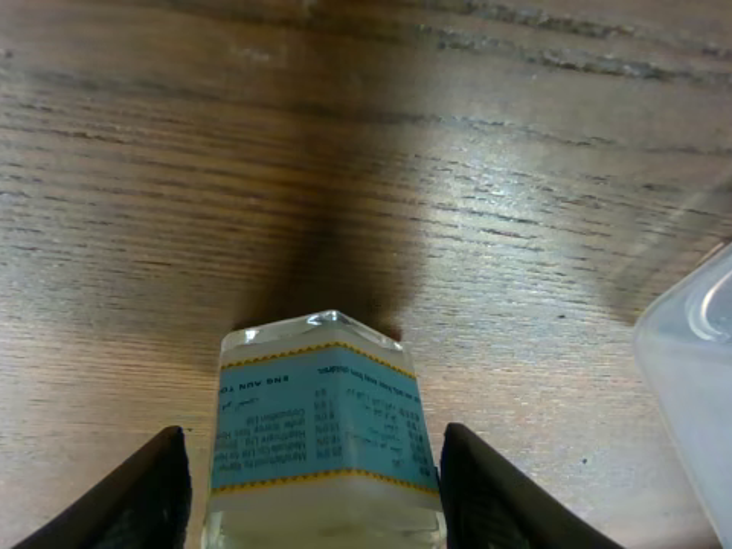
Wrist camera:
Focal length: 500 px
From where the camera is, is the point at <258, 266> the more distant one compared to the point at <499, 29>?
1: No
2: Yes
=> 2
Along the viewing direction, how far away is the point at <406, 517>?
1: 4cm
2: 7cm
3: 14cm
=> 2
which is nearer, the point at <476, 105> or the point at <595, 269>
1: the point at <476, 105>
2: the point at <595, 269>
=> 1
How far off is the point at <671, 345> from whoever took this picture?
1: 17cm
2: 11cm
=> 2
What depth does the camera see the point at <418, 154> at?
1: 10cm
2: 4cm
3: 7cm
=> 3
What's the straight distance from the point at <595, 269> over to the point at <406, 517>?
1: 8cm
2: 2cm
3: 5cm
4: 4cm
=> 3
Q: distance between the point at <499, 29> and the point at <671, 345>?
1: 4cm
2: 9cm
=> 2
